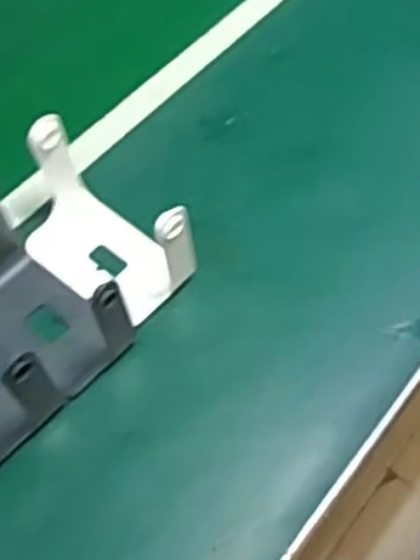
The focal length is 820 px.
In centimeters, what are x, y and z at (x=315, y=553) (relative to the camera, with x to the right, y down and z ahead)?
(18.9, 49.2, 147.0)

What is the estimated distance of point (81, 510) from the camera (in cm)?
68.9

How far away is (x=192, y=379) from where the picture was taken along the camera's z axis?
2.488ft

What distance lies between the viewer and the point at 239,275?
82.7cm

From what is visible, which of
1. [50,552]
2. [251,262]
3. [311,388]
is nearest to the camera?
[50,552]

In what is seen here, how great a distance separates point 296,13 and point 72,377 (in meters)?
0.536

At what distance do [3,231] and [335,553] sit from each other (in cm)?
95.6

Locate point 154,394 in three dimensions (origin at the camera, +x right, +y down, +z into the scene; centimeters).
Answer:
(-4.9, 10.2, 74.4)

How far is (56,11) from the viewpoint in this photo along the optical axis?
114.2 cm

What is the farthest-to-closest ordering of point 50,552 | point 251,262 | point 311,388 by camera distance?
point 251,262 > point 311,388 > point 50,552

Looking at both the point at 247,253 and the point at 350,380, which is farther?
the point at 247,253

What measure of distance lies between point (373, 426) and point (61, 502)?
27.6 cm

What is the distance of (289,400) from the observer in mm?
750

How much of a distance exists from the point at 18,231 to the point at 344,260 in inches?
12.81

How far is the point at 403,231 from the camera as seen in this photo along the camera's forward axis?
2.828ft

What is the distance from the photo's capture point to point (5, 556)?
67.6 cm

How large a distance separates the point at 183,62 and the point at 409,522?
0.938m

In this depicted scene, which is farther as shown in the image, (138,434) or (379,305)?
(379,305)

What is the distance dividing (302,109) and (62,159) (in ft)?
0.942

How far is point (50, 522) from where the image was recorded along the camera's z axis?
0.686 m

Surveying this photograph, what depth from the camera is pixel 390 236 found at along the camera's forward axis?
2.822 ft

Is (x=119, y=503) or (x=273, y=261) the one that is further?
(x=273, y=261)

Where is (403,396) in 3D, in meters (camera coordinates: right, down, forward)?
(0.178, 0.107, 0.746)
